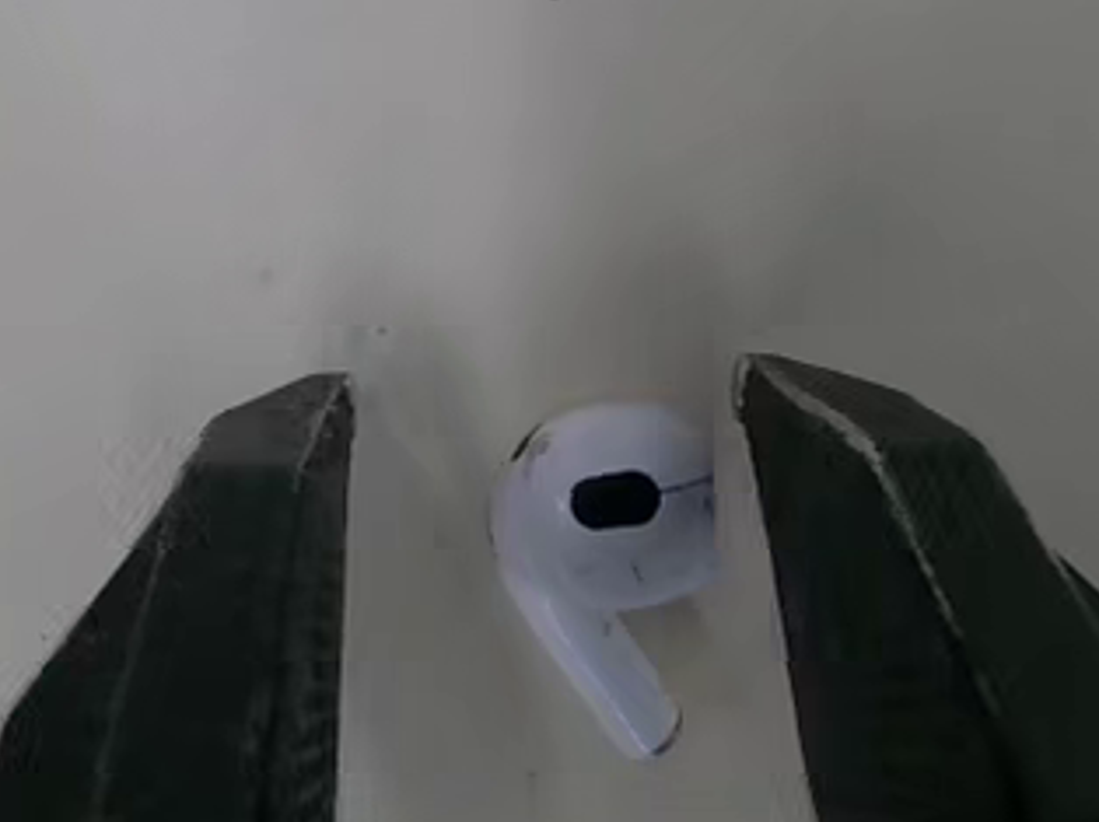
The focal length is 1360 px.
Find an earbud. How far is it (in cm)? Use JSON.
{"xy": [603, 505], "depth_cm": 10.5}
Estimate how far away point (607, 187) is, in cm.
10.5
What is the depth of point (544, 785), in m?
0.11
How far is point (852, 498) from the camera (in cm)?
7.8
